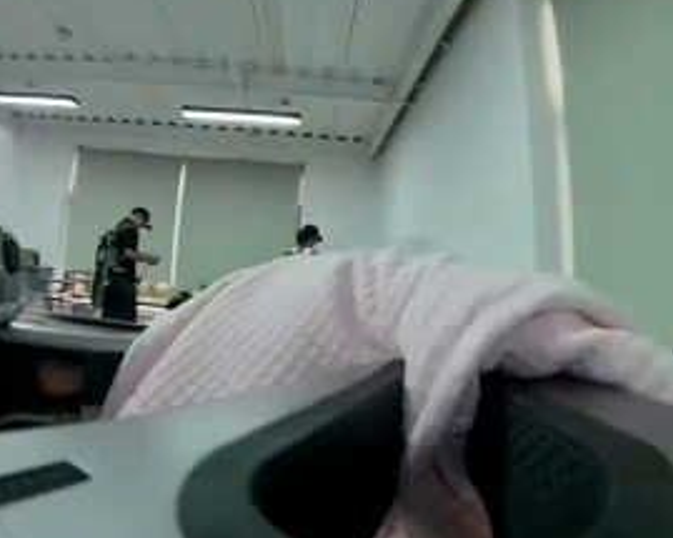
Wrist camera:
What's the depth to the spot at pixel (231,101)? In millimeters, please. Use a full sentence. The spot at pixel (231,101) lies at roughly 3884 mm from the camera.
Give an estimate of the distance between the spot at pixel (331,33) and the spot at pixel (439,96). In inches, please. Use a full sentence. The direct distance between the spot at pixel (331,33) and the spot at pixel (439,96) works out to 39.8 in.
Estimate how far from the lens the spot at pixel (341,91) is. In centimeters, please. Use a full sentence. The spot at pixel (341,91) lies at roughly 342.0 cm from the camera.
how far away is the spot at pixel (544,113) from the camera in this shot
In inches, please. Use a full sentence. In this image, the depth of the spot at pixel (544,113) is roughly 51.4 in.
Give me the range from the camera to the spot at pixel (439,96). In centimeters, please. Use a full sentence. The spot at pixel (439,96) has a depth from the camera of 252.5 cm.
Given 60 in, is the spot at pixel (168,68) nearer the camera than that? No
